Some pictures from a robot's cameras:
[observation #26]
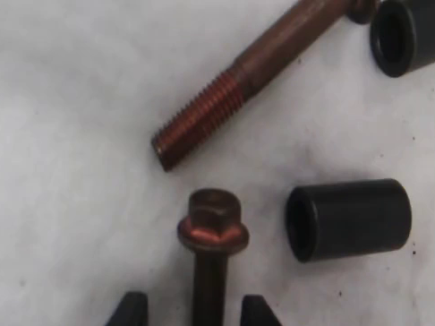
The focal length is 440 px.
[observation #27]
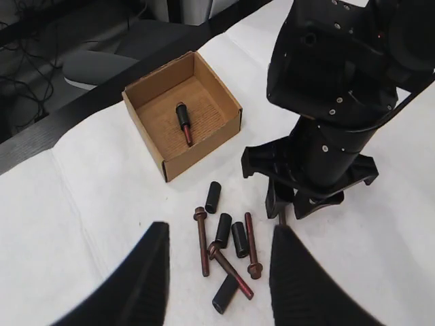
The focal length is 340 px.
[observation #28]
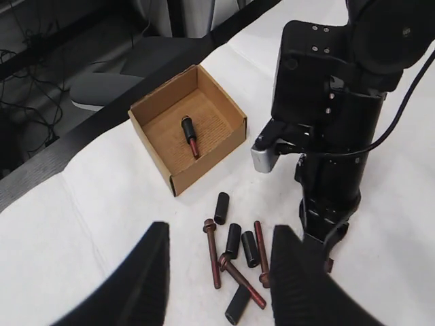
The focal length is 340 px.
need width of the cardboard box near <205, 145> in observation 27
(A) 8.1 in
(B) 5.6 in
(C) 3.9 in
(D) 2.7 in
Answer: (B) 5.6 in
